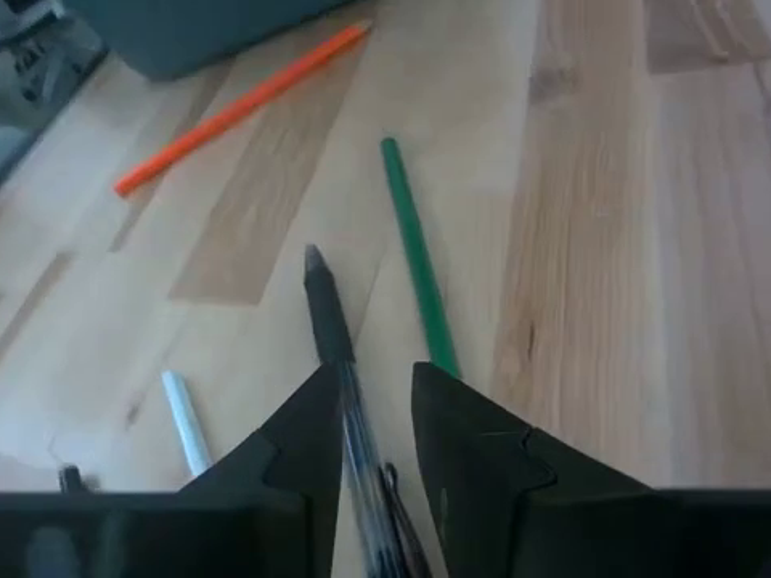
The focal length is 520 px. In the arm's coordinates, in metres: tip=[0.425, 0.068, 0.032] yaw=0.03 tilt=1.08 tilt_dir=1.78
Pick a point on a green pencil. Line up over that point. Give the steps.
Green pencil: pixel (420, 267)
Where the gripper would land: (416, 461)
Gap right in the picture ≈ 0.008 m
Gap up in the picture ≈ 0.066 m
Picture right, in the arm's axes = (cos(yaw), sin(yaw)) = (cos(0.03), sin(0.03)) = (1.000, 0.030)
Picture up, in the arm's axes = (-sin(yaw), cos(yaw)) = (-0.030, 1.000)
Move = gap right · picture right + gap up · picture up = 0.008 · (1.000, 0.030) + 0.066 · (-0.030, 1.000) = (0.006, 0.066) m
New position = tip + move = (0.425, 0.068) + (0.006, 0.066) = (0.431, 0.134) m
Length of the move = √(0.006² + 0.066²) = 0.066 m
Lined up before the move (within 0.02 m)? 0.066 ≥ 0.02, so no
